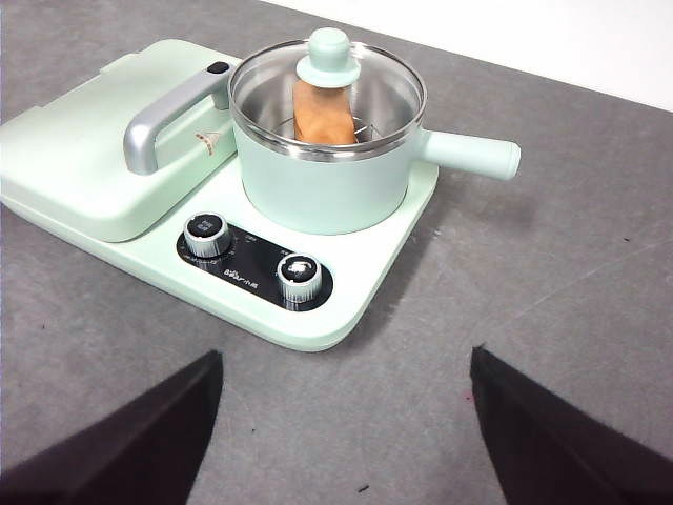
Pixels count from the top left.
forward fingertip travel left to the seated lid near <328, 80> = 27.4 cm
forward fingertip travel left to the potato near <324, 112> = 28.4 cm
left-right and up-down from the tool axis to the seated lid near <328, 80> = 1.3 cm to the left and 6.2 cm up
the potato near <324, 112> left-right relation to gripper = Left
